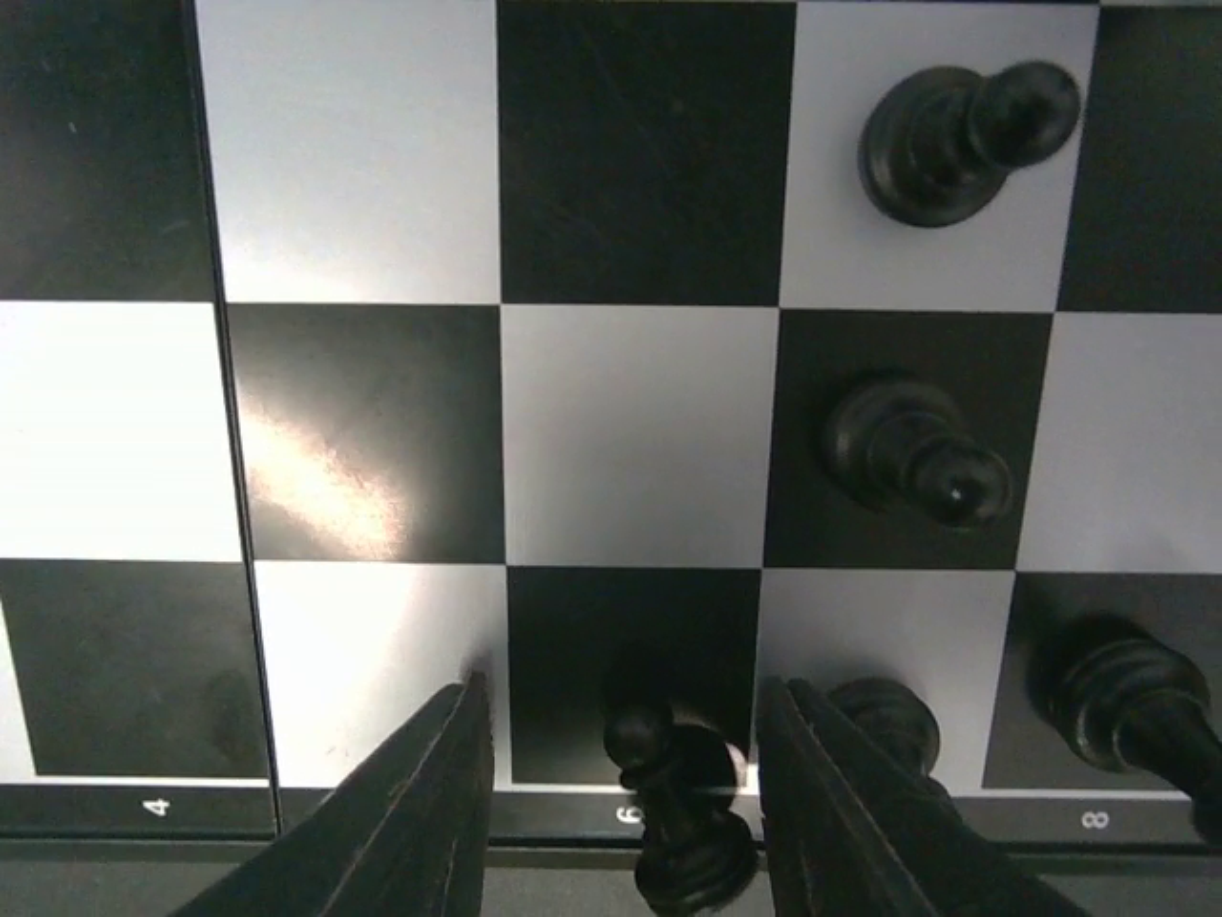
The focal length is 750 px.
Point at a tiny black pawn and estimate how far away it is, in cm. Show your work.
Position in the image: (1127, 698)
Opposite edges: (1114, 770), (1188, 659)
Span in pixels = √((1188 − 1114)² + (770 − 659)²) = 133 px
Real span ≈ 1.6 cm
Depth = focal length × real span ÷ span in pixels = 750 × 1.6 ÷ 133 = 9.0 cm
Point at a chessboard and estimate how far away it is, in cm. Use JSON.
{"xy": [434, 329], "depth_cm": 8.5}
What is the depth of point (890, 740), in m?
0.09
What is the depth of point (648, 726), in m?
0.09
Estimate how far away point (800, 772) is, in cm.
7.3
